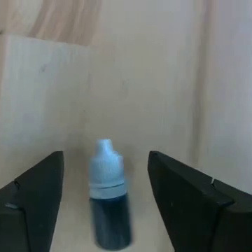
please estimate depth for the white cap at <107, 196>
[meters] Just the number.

0.098

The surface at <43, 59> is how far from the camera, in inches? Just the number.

4.2

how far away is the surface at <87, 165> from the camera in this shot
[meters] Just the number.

0.113

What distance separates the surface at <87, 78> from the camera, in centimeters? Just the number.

11.2

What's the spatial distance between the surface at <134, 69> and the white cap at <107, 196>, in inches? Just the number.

2.5

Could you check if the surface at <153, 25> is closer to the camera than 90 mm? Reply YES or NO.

NO

